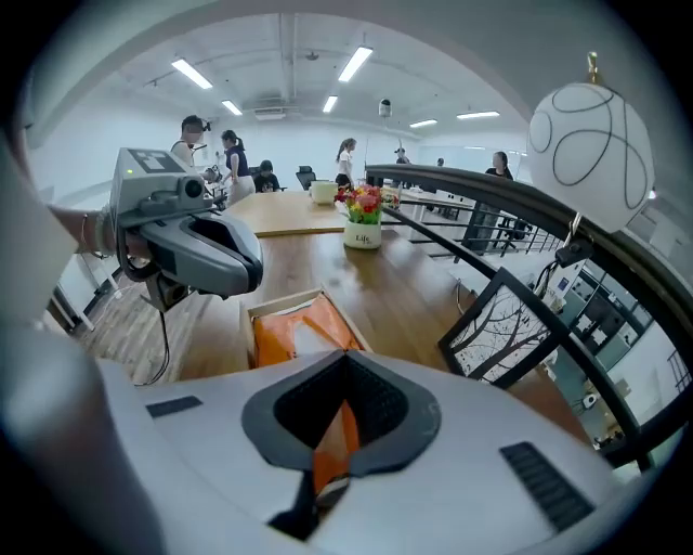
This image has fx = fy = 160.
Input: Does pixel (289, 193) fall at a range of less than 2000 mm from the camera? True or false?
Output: True.
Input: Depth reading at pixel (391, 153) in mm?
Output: Approx. 4290 mm.
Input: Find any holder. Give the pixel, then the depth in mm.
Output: (284, 300), 217 mm
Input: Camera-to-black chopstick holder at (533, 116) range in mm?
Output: I can't tell, because I don't see any black chopstick holder.
